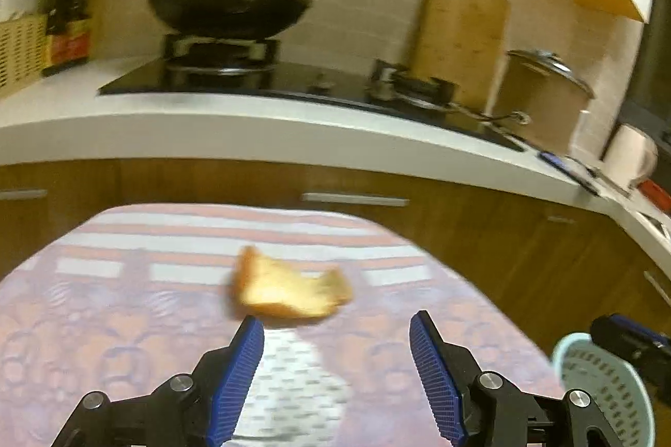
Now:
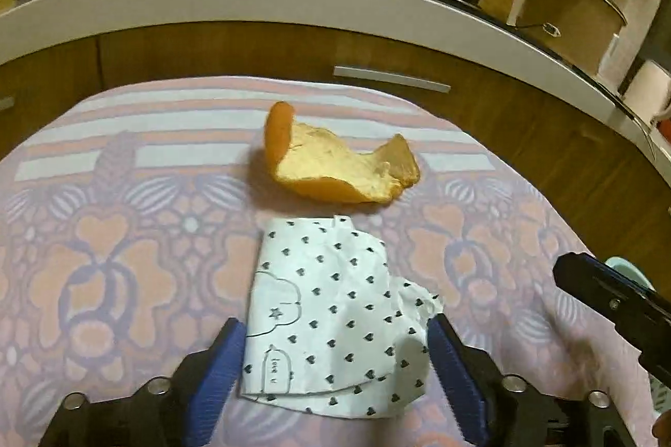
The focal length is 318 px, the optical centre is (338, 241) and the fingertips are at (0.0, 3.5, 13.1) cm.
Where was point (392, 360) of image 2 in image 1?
[313, 423]
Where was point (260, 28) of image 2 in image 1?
[245, 164]
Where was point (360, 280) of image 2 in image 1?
[297, 372]
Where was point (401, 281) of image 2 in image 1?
[327, 373]
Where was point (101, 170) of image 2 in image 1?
[124, 278]
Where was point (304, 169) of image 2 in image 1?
[264, 295]
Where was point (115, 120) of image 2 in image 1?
[133, 236]
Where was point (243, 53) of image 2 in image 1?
[231, 182]
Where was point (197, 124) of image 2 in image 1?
[194, 249]
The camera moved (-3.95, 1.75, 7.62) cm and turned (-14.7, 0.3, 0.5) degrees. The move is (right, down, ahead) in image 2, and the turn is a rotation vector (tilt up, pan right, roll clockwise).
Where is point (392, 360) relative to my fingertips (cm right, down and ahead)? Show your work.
In image 1: (313, 423)
Lens distortion: too large to triangulate
Depth ≈ 12.2 cm
Right of the camera ≈ 2.2 cm
Down from the camera ≈ 4.8 cm
Offset = (right, down, depth) − fingertips = (2.2, 4.8, 12.2) − (0.0, 3.5, 13.1) = (2.2, 1.3, -0.9) cm
Between the fingers? maybe
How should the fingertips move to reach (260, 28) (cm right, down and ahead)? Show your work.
In image 1: (245, 164)
Lens distortion: too large to triangulate
Depth ≈ 22.6 cm
Right of the camera ≈ -6.8 cm
Down from the camera ≈ -18.6 cm
Offset = (right, down, depth) − fingertips = (-6.8, -18.6, 22.6) − (0.0, 3.5, 13.1) = (-6.8, -22.1, 9.5) cm
Between the fingers? no
